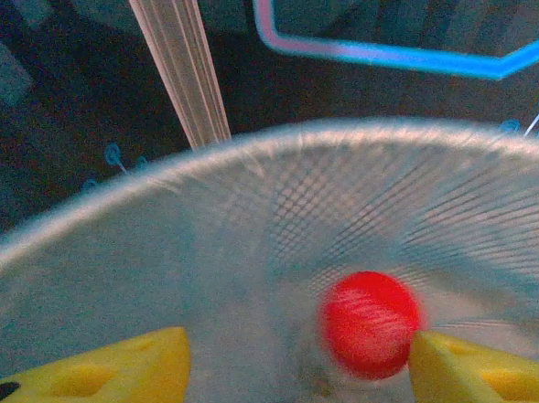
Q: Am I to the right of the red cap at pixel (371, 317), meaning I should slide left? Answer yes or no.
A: no
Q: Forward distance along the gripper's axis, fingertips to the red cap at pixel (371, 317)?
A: 9 mm
